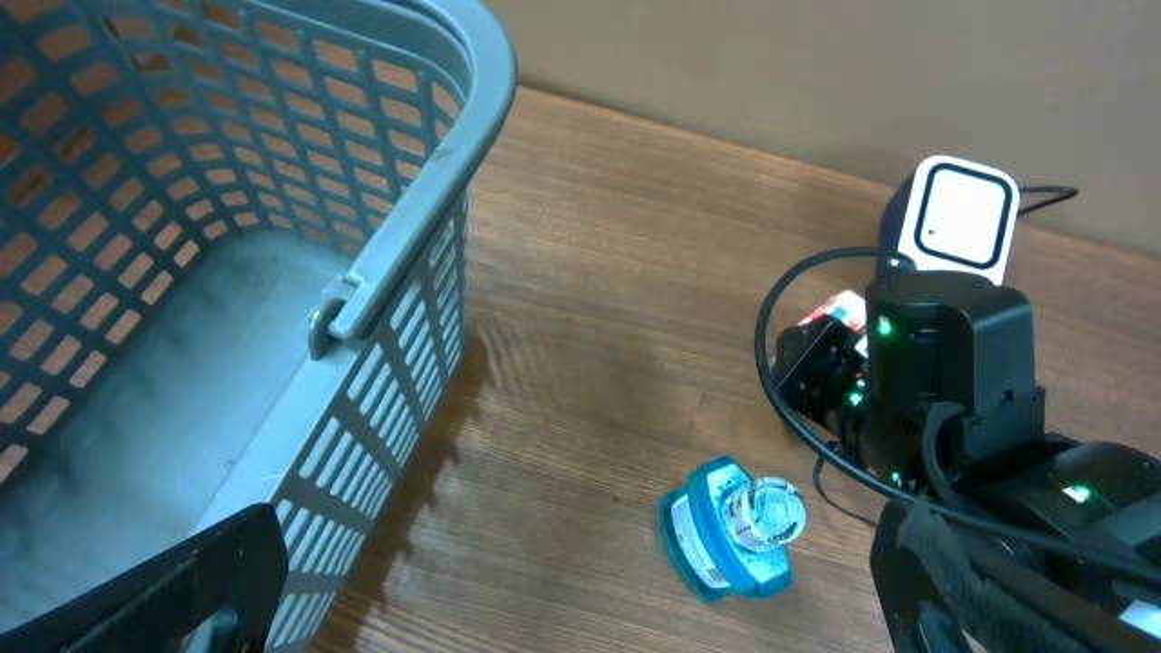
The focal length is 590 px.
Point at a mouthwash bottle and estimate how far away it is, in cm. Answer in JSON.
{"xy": [731, 516], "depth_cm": 29.8}
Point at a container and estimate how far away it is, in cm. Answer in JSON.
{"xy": [263, 151], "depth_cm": 40.1}
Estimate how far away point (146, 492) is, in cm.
40.3
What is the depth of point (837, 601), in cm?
42.4
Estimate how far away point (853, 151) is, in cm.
59.3
